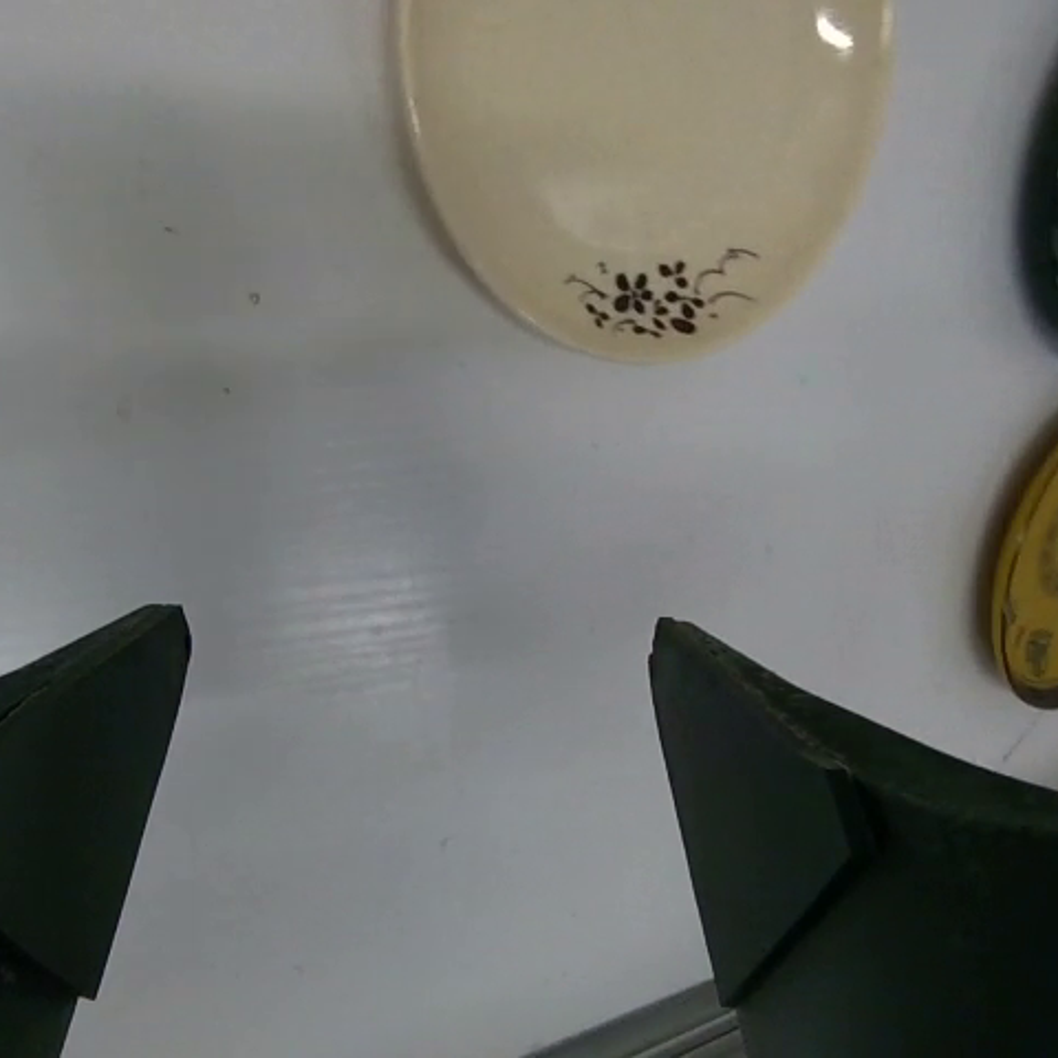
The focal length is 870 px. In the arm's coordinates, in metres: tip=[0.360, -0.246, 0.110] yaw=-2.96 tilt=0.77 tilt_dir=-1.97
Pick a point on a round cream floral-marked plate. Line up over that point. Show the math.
Round cream floral-marked plate: at (646, 157)
Spot straight below the gripper: (270, 524)
Gap right in the image ≈ 0.109 m
Gap up in the image ≈ 0.095 m
Image right, in the arm's axes = (cos(yaw), sin(yaw)) = (cos(-2.96), sin(-2.96)) = (-0.984, -0.181)
Image up, in the arm's axes = (-sin(yaw), cos(yaw)) = (0.181, -0.984)
Move = gap right × image right + gap up × image up = 0.109 × (-0.984, -0.181) + 0.095 × (0.181, -0.984) = (-0.090, -0.113) m
Goal = tip + move = (0.360, -0.246) + (-0.090, -0.113) = (0.270, -0.359) m
Distance to move = √((-0.090)² + (-0.113)²) = 0.144 m
Already lined up (within 0.02 m)? 0.144 ≥ 0.02, so no
